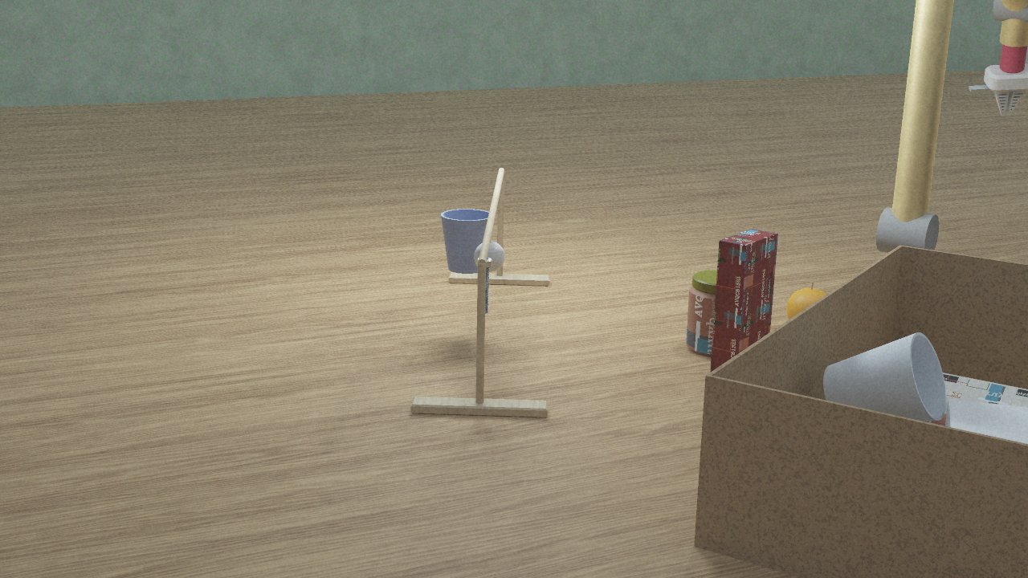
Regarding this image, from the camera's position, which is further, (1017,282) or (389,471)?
(1017,282)

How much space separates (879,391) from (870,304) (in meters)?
0.274

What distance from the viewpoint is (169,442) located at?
1.416 metres

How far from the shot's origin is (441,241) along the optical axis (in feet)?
7.598

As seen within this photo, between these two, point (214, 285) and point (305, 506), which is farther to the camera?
point (214, 285)

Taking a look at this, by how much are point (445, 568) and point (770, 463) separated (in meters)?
0.305

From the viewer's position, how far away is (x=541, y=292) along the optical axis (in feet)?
6.605

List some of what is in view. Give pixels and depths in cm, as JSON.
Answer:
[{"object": "box", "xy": [743, 292], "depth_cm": 157.7}]

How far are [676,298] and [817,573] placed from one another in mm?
887

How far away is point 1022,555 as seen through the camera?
3.419ft

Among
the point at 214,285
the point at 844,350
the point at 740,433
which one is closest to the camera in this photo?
the point at 740,433

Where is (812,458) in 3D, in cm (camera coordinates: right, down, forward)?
(26.0, 14.8, 112.3)

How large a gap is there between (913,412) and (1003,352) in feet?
1.216

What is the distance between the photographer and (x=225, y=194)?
265.4 centimetres

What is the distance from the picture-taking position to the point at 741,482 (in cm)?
116.6

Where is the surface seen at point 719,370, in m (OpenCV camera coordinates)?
(0.187, 0.074, 1.176)

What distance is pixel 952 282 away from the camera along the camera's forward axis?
5.315 ft

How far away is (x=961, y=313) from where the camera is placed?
162.3 cm
